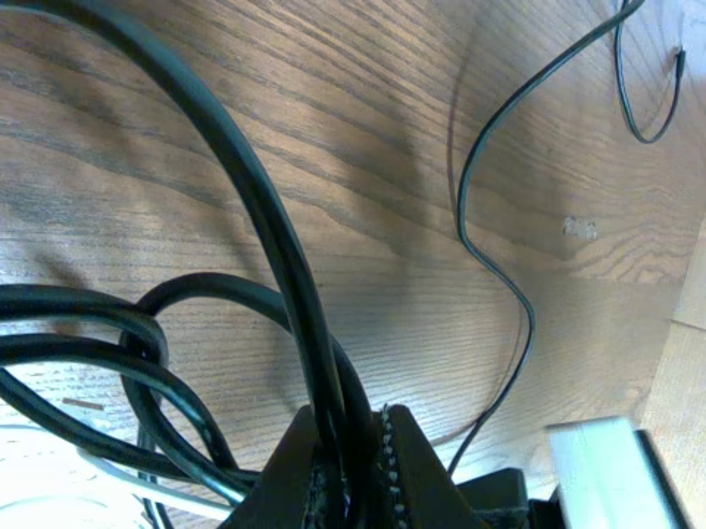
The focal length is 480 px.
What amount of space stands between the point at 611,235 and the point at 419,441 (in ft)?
1.65

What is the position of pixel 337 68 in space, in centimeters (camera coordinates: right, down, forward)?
(-0.7, -8.6, 21.0)

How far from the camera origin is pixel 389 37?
22.6 cm

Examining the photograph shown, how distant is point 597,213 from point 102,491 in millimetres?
457

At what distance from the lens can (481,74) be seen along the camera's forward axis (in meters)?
0.28

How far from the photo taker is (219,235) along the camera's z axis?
0.19m

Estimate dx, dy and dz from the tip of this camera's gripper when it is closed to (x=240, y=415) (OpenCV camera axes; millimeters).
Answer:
(-52, 36, 125)

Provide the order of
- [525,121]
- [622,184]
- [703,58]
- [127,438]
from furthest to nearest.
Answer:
[703,58], [622,184], [525,121], [127,438]

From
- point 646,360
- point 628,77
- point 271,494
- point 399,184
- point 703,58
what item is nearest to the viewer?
point 271,494

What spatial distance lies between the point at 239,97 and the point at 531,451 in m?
0.47

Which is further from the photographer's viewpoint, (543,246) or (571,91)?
(543,246)

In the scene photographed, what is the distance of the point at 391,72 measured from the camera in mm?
232

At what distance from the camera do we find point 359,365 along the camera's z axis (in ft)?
0.88

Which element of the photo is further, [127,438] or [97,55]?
[127,438]

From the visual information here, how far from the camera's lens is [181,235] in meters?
0.18

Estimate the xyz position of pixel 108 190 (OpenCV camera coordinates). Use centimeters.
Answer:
(-8.1, -2.5, 15.8)

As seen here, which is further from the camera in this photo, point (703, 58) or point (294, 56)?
point (703, 58)

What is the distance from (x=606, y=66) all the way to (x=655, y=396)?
0.65m

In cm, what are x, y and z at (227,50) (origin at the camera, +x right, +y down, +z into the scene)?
(-4.6, -7.8, 17.4)

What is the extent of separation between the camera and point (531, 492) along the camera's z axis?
0.53 meters

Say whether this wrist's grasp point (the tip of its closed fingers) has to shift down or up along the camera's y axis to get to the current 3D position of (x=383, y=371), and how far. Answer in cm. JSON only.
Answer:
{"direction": "down", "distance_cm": 3.0}

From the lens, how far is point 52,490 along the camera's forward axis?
0.557 feet

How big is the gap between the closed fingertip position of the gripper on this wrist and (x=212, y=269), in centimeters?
11.6

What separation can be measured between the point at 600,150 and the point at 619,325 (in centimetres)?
27.5

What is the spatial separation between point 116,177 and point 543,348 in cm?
40.2

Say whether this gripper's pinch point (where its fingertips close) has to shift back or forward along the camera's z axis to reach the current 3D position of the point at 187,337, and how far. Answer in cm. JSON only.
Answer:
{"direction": "forward", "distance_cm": 9.6}

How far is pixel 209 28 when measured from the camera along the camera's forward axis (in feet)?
0.55
